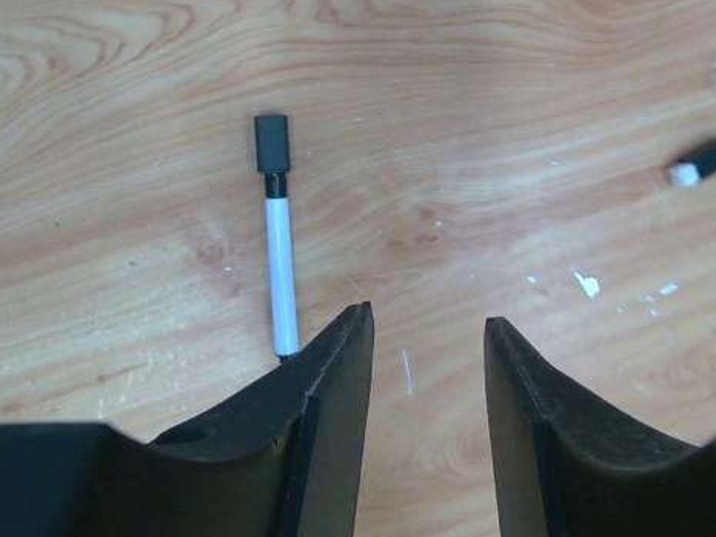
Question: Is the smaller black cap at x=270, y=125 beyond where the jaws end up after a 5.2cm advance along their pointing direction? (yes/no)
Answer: yes

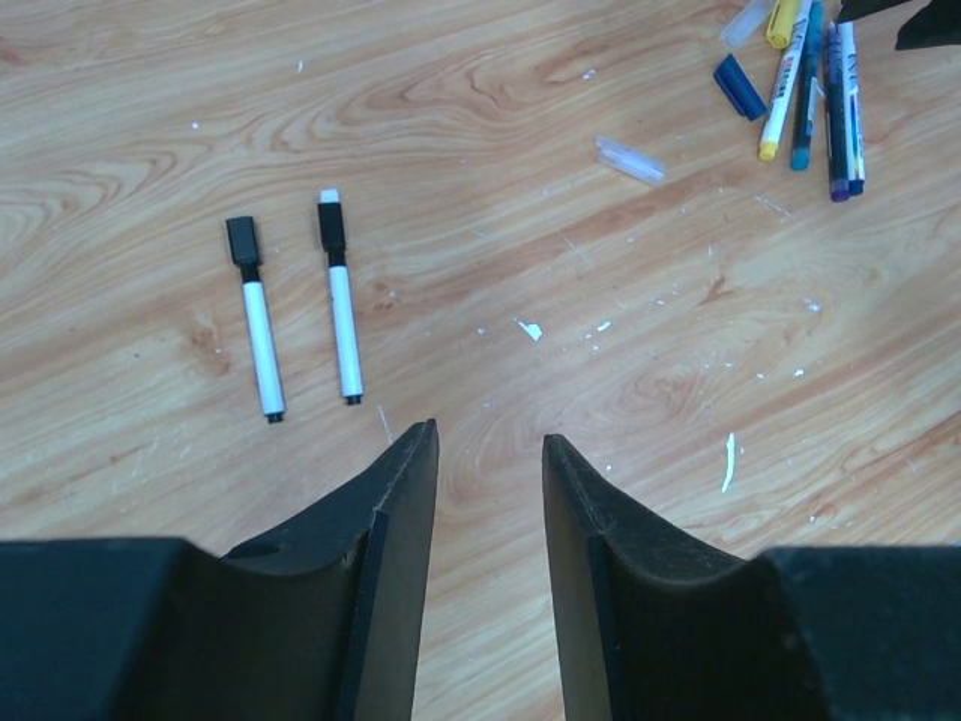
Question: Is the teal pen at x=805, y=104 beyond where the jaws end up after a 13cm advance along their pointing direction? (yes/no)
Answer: yes

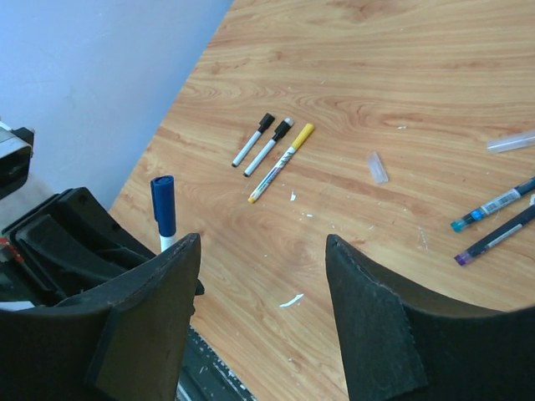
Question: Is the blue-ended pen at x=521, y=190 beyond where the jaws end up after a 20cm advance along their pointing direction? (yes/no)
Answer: no

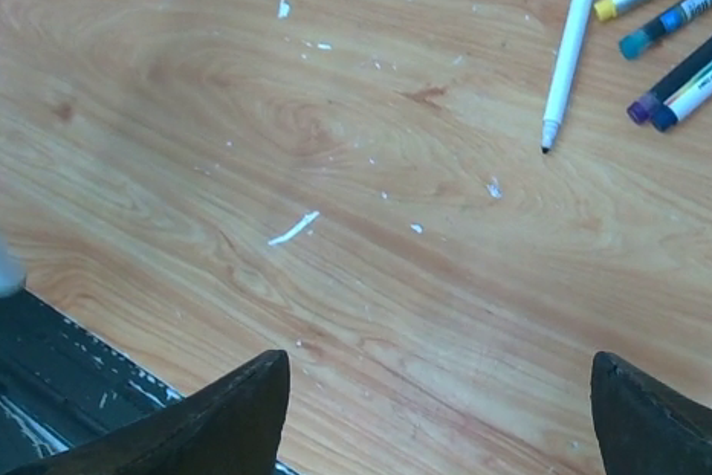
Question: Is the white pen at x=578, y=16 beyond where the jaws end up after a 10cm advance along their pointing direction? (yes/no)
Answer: yes

